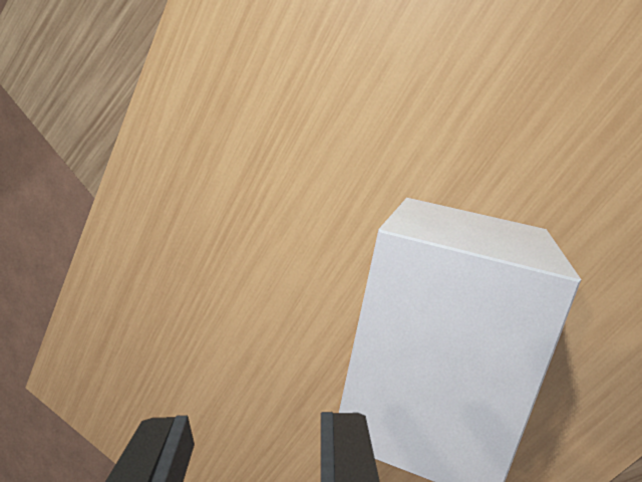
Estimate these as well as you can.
Is the box at (455, 339) farther from the camera than the spot at (133, 162)? (Y/N) N
Which is closest to the camera between the spot at (447, 230) and the spot at (407, 36)? Use a full sentence. Between the spot at (447, 230) and the spot at (407, 36), the one that comes first in depth is the spot at (447, 230).
closer one? the spot at (483, 199) / the spot at (3, 232)
Use a full sentence. Looking at the spot at (483, 199) and the spot at (3, 232), the camera sits closer to the spot at (483, 199).
what's the real distance the spot at (256, 156) to the box at (455, 339)
Use a full sentence. Taking depth into account, the spot at (256, 156) and the box at (455, 339) are 156mm apart.
please estimate depth for the spot at (197, 173)
Use a full sentence. From the viewpoint of this photo, the spot at (197, 173) is 277mm away.
How far does the spot at (256, 156) lie from the point of view of this shot? Use a full sentence. The image puts the spot at (256, 156) at a depth of 262mm.
